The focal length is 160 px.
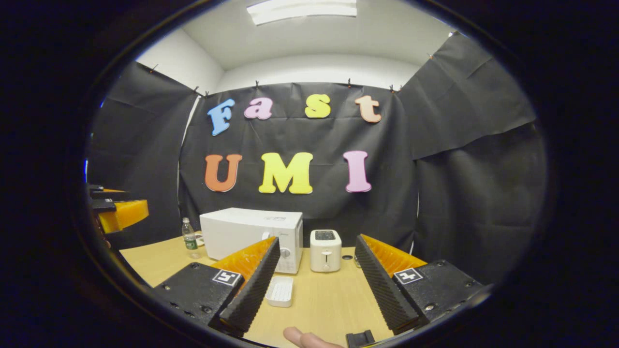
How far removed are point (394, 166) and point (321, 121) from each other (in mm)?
646

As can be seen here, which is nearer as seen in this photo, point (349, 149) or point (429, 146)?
point (429, 146)

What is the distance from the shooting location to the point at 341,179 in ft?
3.25

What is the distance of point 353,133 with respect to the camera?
104.6 centimetres

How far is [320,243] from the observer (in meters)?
0.55

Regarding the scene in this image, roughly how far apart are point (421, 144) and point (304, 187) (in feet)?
2.85

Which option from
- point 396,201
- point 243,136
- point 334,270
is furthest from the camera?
point 243,136

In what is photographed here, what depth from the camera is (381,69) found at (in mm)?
1183

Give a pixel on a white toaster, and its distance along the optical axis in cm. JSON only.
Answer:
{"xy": [325, 249], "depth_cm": 53.7}

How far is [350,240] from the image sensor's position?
923mm

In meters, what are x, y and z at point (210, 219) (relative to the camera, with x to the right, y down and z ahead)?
(-0.423, 0.199, 0.532)

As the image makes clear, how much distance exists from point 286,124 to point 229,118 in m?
0.48

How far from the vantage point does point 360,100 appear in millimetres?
1093

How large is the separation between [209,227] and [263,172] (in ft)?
1.97

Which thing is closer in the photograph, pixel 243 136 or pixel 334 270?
pixel 334 270

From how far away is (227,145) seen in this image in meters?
1.04

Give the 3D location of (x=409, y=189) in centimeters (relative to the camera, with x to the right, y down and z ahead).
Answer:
(67.1, 9.4, 91.8)

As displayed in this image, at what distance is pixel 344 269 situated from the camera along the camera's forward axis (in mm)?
553

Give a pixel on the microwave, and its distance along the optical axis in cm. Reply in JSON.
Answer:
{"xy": [246, 232], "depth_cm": 52.1}

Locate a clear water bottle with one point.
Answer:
(190, 238)

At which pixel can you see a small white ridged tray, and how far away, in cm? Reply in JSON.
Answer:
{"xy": [280, 291], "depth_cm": 35.7}
